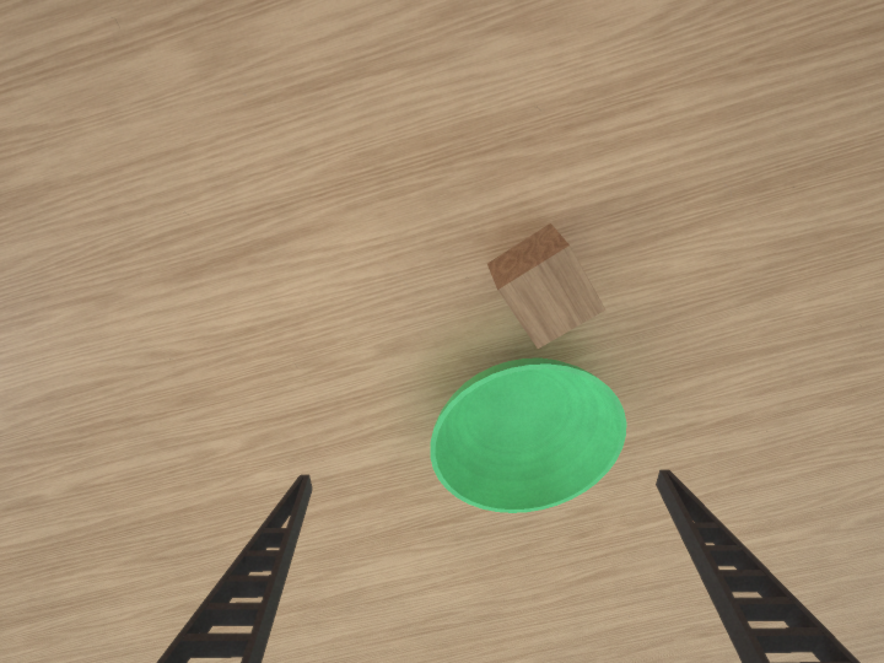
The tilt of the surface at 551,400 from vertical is 90°.
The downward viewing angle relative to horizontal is 60°.
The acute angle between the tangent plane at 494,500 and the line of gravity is 18°.
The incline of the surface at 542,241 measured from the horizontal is 90°.
